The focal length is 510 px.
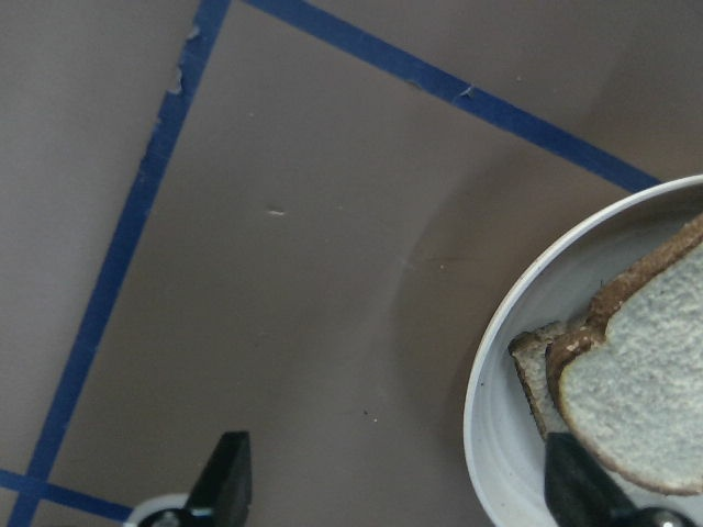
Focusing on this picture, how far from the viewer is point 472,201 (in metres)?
0.22

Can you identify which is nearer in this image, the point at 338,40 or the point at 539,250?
the point at 338,40

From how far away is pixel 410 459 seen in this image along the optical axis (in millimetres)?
252

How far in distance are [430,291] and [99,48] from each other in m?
0.16

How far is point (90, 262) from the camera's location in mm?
210

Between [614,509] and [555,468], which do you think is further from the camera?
[555,468]

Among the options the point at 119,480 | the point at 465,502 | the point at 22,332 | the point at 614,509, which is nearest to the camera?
the point at 614,509

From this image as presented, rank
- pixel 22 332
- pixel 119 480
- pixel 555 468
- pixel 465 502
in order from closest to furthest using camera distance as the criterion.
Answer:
pixel 555 468, pixel 22 332, pixel 119 480, pixel 465 502

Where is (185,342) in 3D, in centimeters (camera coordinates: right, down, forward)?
(-7.4, 3.4, 22.4)

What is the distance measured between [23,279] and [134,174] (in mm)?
65

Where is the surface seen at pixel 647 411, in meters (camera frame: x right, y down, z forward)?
(0.123, 0.061, 0.213)

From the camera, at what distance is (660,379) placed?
208 mm

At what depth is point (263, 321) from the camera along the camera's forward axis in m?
0.22

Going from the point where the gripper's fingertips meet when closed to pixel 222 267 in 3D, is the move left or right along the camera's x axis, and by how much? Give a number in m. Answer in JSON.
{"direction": "left", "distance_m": 0.068}

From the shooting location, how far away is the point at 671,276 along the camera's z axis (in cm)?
19.5

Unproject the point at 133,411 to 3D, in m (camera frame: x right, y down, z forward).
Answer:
(-0.100, 0.066, 0.231)

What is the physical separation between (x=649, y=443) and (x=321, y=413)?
0.14 metres

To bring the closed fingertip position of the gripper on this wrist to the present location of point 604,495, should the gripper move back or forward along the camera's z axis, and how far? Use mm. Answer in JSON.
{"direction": "back", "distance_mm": 48}

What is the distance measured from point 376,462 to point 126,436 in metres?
0.12

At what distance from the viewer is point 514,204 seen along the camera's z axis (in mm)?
220

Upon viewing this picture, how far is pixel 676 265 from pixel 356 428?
0.15m

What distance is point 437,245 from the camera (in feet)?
0.73

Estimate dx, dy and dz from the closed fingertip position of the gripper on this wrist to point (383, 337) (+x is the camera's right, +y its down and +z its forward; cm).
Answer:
(0.1, -2.5, 7.2)

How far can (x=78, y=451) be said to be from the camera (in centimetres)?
23.4

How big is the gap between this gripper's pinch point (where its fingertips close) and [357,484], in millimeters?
108

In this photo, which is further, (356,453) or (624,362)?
(356,453)

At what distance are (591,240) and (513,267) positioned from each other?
34 millimetres
